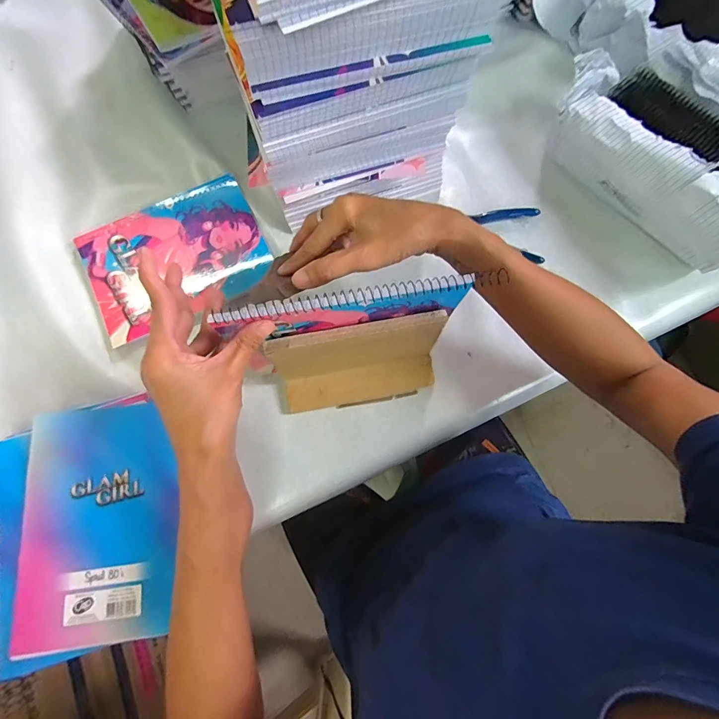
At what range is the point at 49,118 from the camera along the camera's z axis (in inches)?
19.97

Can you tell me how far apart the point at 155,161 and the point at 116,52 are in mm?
179

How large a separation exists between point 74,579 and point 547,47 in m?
0.834

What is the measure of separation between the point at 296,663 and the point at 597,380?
4.025ft

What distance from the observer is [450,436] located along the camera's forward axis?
0.415m

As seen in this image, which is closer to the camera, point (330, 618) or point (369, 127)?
point (369, 127)

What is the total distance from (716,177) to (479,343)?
0.890 feet

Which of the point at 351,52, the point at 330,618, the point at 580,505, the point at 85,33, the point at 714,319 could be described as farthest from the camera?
the point at 714,319

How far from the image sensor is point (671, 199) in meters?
0.401

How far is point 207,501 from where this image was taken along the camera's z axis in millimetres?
264

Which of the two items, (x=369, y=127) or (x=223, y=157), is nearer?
(x=369, y=127)

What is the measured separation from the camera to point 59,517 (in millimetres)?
343

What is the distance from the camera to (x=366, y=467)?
0.404 metres

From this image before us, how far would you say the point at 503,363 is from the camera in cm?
43.7

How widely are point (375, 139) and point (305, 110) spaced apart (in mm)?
92

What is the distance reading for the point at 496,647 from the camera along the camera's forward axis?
22.0 cm

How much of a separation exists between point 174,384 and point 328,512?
404 mm

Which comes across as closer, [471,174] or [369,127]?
[369,127]

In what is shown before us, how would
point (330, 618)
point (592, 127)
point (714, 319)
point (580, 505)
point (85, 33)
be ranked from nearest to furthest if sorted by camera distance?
point (592, 127)
point (330, 618)
point (85, 33)
point (580, 505)
point (714, 319)

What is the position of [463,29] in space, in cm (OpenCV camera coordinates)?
(8.2, -26.0, 30.4)

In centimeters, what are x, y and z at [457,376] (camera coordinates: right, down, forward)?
(10.9, 1.8, 42.8)

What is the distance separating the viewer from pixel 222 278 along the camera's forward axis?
440mm

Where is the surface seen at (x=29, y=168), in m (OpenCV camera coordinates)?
(-0.414, -0.240, 0.486)
